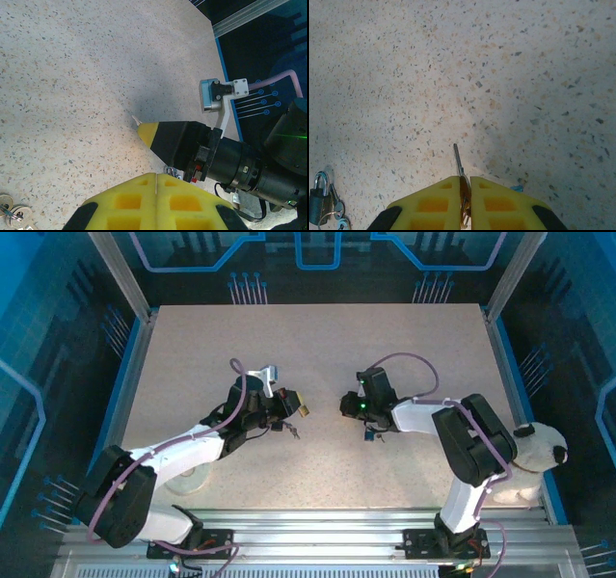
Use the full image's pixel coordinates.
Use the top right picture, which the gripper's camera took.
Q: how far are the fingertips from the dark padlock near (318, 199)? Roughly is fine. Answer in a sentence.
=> The dark padlock near (318, 199) is located 18 cm from the end effector's fingertips.
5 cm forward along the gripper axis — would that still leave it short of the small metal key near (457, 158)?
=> no
